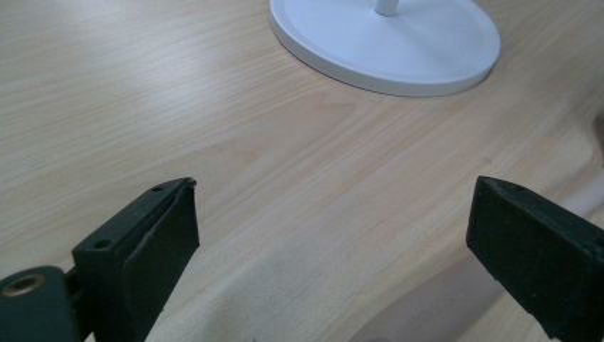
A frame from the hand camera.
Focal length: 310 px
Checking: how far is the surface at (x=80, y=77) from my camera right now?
Approx. 208 millimeters.
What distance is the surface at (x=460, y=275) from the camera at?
Approx. 152 millimeters.
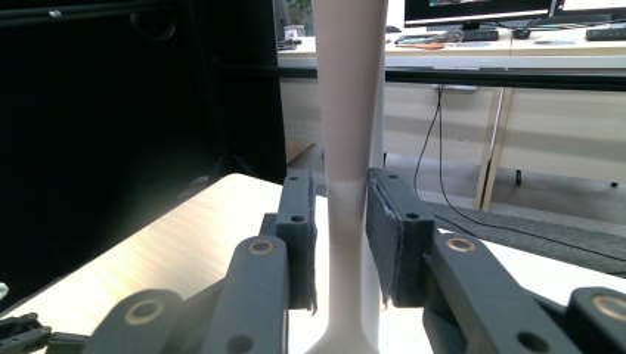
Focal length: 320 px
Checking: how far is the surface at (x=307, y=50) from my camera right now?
Approx. 1649 millimeters.
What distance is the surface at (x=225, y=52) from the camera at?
Approx. 1442 millimeters.
